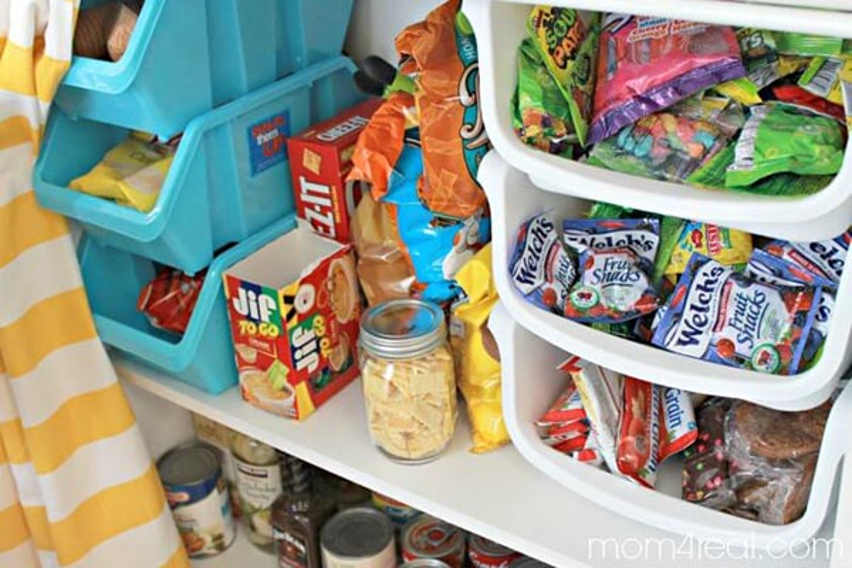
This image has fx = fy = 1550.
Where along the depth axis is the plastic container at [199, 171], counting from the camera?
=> I'd say 4.5 feet.
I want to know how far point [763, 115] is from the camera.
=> That's 3.7 feet.
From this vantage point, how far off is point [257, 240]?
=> Close to 4.8 feet.
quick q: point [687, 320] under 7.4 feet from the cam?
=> Yes
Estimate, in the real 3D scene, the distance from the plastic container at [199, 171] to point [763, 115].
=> Roughly 1.7 feet.
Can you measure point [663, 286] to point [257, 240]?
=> Just about 1.3 feet.
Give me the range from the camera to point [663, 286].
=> Point [663, 286] sits about 4.2 feet away.
